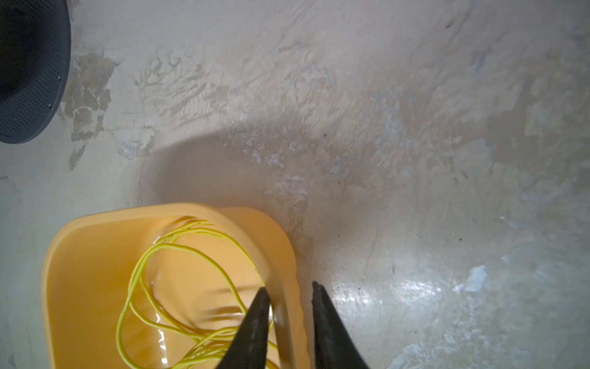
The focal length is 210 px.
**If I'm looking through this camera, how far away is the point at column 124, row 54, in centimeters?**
About 19.1 centimeters.

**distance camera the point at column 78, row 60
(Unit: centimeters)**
About 20.9 centimeters.

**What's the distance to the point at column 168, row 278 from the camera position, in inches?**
About 7.0 inches.

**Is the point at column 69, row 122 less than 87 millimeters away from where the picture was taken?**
No.

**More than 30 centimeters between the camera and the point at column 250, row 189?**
No.

